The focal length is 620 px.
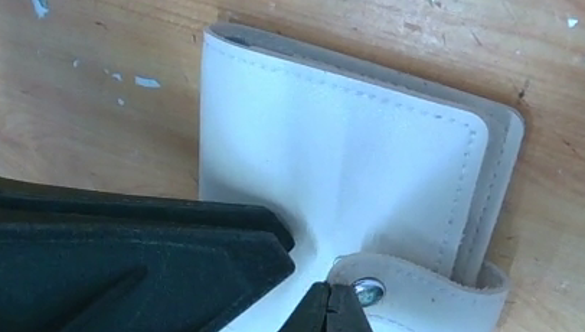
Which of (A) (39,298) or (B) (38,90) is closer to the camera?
(A) (39,298)

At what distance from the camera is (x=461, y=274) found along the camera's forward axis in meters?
0.146

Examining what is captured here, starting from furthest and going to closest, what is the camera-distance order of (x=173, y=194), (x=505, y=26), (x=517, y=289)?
(x=173, y=194) > (x=517, y=289) > (x=505, y=26)

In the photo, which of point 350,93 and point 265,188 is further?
point 265,188

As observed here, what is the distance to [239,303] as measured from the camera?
0.157 meters

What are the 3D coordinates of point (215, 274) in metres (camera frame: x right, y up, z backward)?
(-0.019, -0.027, -0.155)

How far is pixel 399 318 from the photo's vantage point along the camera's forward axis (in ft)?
0.484

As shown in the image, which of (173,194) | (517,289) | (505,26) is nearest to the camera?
(505,26)

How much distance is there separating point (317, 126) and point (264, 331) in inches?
2.71

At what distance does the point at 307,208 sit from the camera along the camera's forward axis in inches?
6.23

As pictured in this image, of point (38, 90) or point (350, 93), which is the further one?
point (38, 90)

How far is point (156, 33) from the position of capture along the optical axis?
17.7cm

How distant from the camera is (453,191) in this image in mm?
137

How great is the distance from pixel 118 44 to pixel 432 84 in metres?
0.093

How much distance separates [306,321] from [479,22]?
0.072m

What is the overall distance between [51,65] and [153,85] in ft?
0.129

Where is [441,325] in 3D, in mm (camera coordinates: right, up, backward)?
(36, -38, -143)

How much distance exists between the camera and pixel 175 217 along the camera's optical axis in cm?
15.6

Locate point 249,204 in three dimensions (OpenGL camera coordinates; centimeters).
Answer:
(-1.1, -1.0, -16.7)

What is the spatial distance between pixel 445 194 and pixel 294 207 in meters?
0.041

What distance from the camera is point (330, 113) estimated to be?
0.480 ft

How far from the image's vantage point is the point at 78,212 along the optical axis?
152 millimetres
